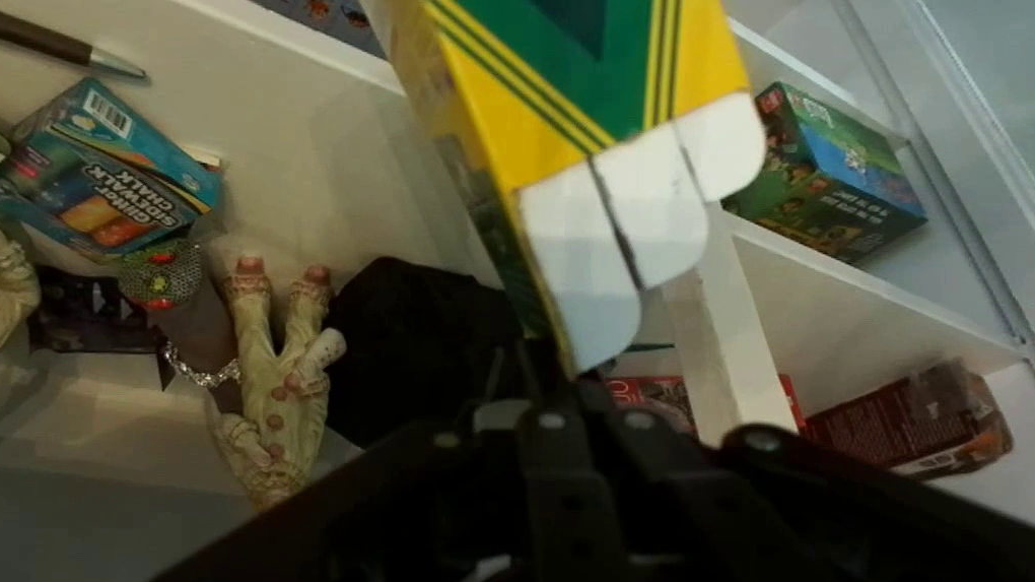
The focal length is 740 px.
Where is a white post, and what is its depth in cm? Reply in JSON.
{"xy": [723, 318], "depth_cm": 39.3}
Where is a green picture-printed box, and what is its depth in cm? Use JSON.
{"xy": [834, 172], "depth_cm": 71.8}
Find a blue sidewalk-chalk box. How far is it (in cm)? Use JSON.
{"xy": [109, 187], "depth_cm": 38.5}
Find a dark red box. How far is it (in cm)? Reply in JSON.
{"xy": [905, 419], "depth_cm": 71.8}
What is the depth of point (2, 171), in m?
0.375
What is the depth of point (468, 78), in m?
0.129
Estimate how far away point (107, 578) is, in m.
0.568
